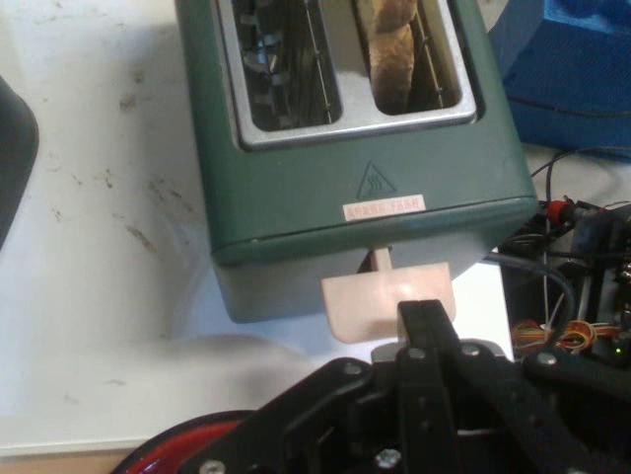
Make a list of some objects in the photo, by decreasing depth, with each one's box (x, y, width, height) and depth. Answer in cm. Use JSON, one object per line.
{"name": "blue box", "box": [490, 0, 141, 149], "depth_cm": 82.2}
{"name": "red round object", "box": [547, 200, 25, 26], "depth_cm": 76.1}
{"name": "black plastic object", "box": [0, 77, 38, 171], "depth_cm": 35.7}
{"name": "red round object", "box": [112, 412, 138, 62], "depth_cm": 27.7}
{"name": "green toaster", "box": [176, 0, 360, 322], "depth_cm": 21.8}

